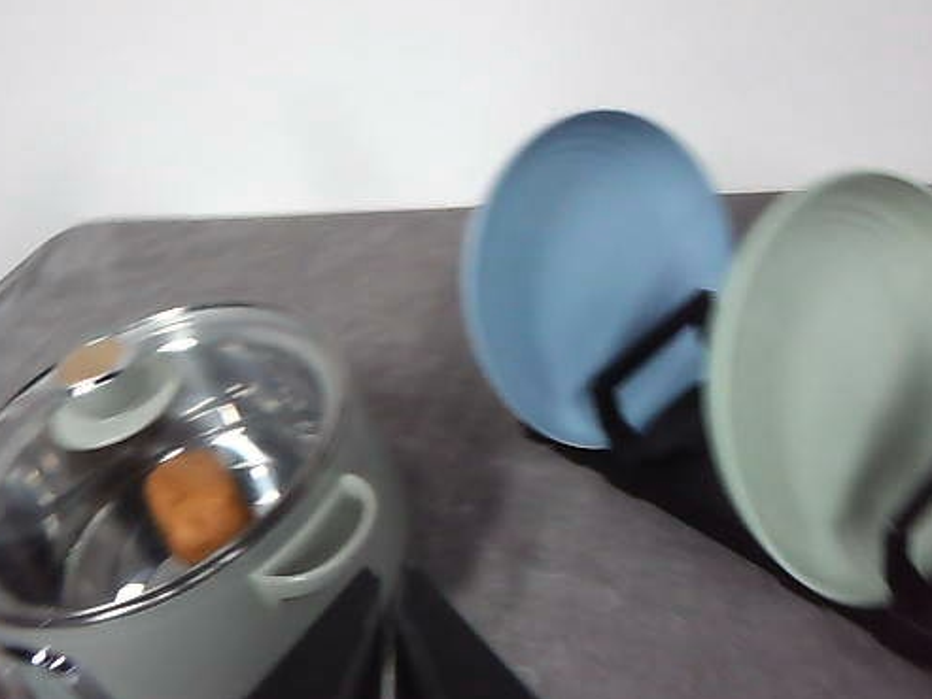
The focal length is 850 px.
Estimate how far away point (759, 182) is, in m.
0.708
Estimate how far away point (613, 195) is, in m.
0.525
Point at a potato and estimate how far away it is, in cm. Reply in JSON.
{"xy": [193, 499], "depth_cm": 48.3}
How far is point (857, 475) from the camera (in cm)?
43.0
